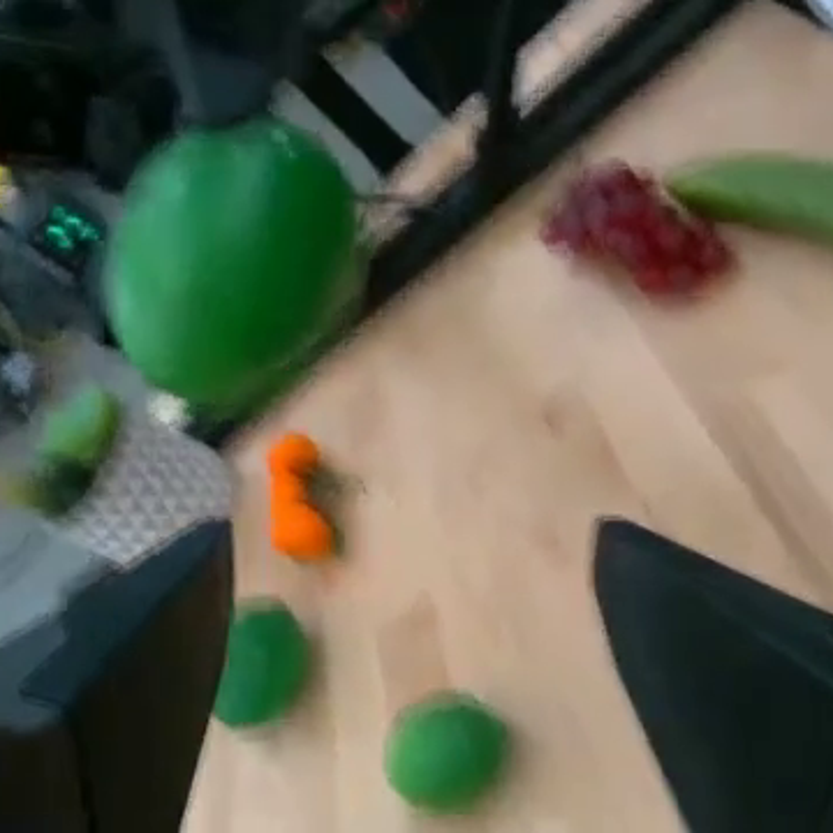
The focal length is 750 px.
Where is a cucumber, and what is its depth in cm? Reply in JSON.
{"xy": [824, 200], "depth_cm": 36.6}
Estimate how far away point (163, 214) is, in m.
0.194
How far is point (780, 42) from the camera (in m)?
0.484
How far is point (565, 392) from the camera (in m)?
0.470
